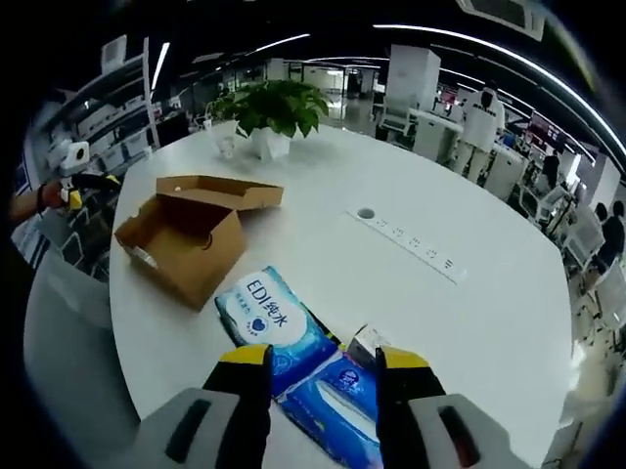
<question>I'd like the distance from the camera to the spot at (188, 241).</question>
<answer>That's 378 millimeters.</answer>
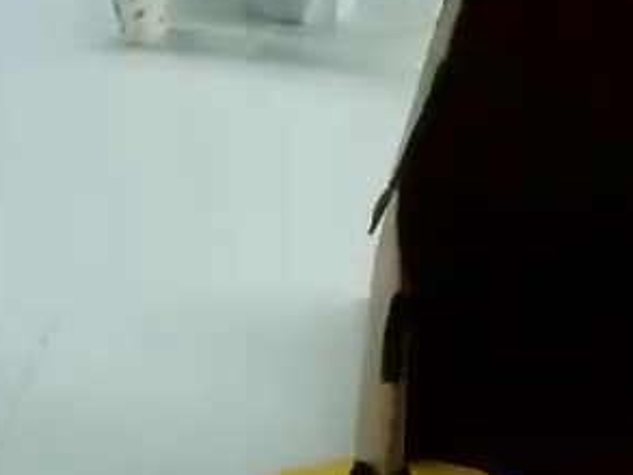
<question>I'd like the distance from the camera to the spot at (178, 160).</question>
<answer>That's 300 millimeters.</answer>
